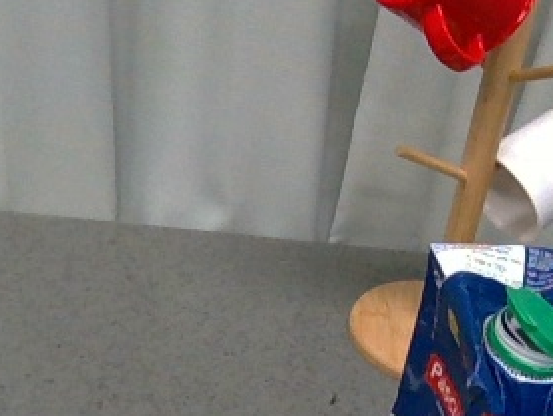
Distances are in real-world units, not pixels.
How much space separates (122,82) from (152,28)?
2.15 inches

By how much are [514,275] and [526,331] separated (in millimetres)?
34

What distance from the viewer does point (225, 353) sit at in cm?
57.0

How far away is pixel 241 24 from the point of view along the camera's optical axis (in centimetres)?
64.9

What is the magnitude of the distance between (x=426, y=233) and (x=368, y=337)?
0.171 m

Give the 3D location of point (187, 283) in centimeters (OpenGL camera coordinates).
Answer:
(-7.3, -6.2, -64.8)

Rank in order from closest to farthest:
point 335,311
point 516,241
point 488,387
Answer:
point 488,387 → point 516,241 → point 335,311

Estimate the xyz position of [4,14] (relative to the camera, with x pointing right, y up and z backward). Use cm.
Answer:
(-22.0, 15.6, -65.2)

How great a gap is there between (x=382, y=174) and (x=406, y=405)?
36.3 cm

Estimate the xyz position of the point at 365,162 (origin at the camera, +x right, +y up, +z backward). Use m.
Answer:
(0.073, 0.037, -0.685)

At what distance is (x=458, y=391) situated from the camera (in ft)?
0.960

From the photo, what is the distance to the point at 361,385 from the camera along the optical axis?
55.4cm

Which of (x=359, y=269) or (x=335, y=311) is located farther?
(x=359, y=269)

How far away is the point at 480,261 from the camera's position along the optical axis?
310 millimetres

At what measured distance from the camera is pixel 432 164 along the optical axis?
1.694ft

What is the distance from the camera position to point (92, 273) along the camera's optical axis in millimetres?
645

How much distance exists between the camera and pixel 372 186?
0.699m

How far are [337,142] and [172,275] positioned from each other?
0.600 feet

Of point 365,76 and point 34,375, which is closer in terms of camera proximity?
point 34,375

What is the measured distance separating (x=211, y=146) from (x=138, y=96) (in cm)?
7.5

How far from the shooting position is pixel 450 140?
672 millimetres

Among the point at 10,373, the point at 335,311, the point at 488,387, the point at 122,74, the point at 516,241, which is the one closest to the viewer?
the point at 488,387

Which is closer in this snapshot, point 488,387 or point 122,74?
point 488,387
